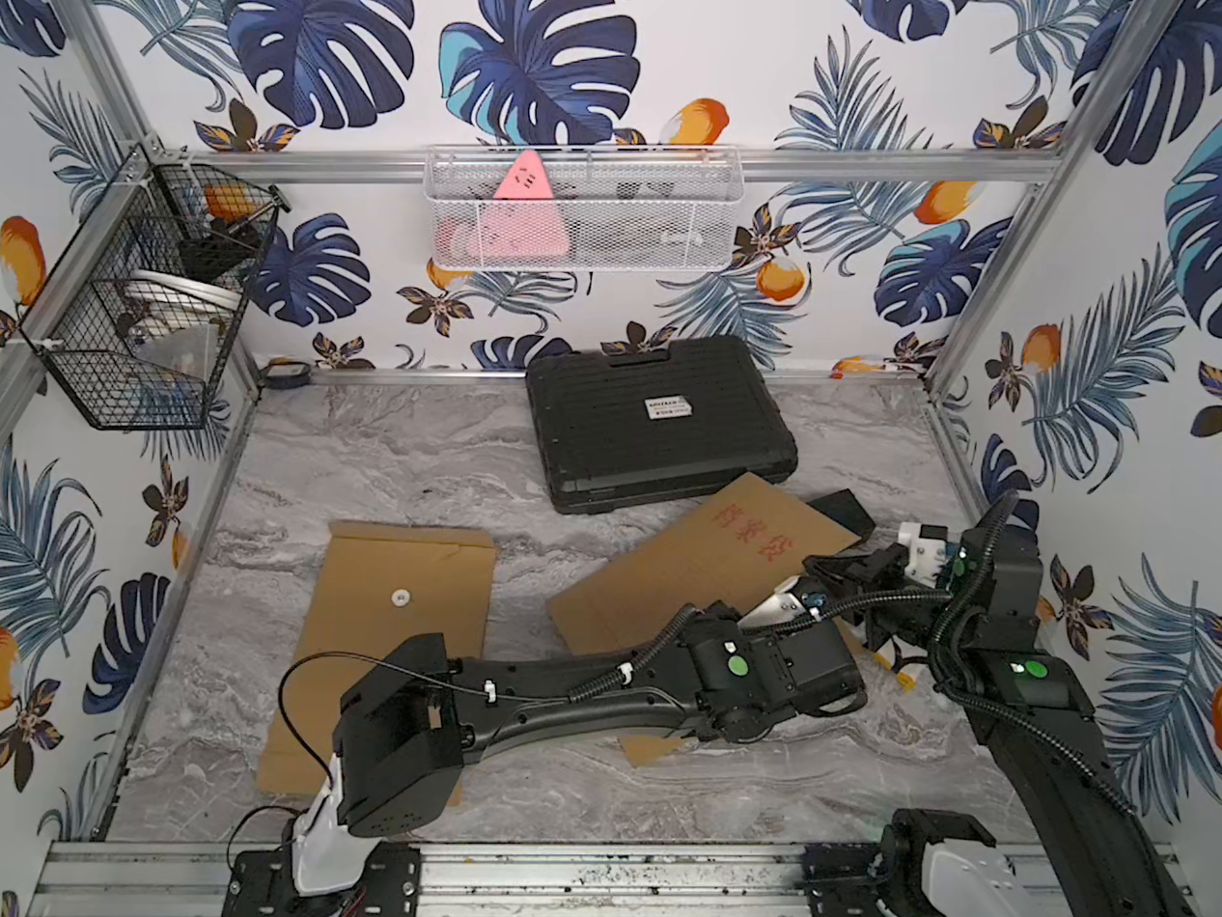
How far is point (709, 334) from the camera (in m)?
1.224
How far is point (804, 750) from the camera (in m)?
0.860
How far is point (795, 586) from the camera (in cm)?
69.9
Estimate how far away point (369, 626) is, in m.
0.953
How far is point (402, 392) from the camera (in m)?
1.226
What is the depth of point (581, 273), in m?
1.122
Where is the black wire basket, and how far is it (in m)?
(188, 244), 0.992 m
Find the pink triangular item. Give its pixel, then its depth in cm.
(524, 212), 93.8 cm
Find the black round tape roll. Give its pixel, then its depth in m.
(280, 374), 1.238 m
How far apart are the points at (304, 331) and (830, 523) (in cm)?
88.8
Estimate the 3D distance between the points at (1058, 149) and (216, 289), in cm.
107.8
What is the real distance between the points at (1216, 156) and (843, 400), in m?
0.558
